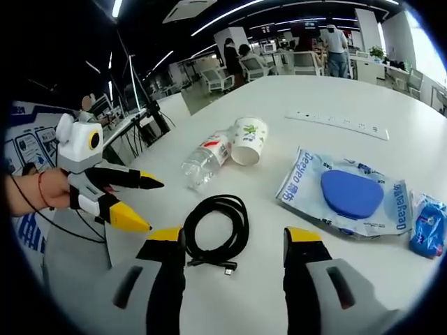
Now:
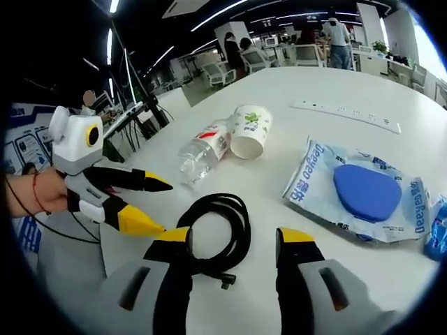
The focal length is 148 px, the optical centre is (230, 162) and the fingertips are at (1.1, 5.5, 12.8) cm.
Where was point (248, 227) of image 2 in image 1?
[247, 223]
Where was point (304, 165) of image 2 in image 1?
[295, 171]
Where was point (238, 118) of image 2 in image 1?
[237, 130]
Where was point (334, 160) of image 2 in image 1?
[321, 166]
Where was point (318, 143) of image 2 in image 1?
[307, 152]
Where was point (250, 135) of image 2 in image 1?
[248, 145]
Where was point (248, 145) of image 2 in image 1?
[247, 154]
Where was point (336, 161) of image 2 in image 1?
[324, 167]
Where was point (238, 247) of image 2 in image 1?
[238, 239]
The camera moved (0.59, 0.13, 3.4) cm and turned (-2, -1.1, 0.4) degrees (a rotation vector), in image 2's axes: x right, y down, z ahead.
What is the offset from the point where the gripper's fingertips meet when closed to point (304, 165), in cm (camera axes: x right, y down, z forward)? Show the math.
In image 1: (295, 171)
Lens distortion: small
Without the rotation = (295, 171) rotated by (2, 1.1, -0.4) degrees = (298, 165)
Disparity in x = 298 - 304 = -6 px, too small to triangulate
Depth by eye ≈ 17.0 cm
Right of the camera ≈ 9.3 cm
Down from the camera ≈ 0.4 cm
Offset = (right, down, depth) - fingertips = (9.3, 0.4, 17.0) - (1.1, 5.5, 12.8) = (8.2, -5.1, 4.2) cm
Between the fingers? no
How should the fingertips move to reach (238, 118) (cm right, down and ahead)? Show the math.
In image 1: (237, 130)
Lens distortion: small
Without the rotation = (237, 130) rotated by (2, 1.1, -0.4) degrees = (240, 124)
Disparity in y = 124 - 118 = 6 px, too small to triangulate
Depth by eye ≈ 23.7 cm
Right of the camera ≈ 1.2 cm
Down from the camera ≈ -7.2 cm
Offset = (right, down, depth) - fingertips = (1.2, -7.2, 23.7) - (1.1, 5.5, 12.8) = (0.1, -12.7, 10.9) cm
Between the fingers? no
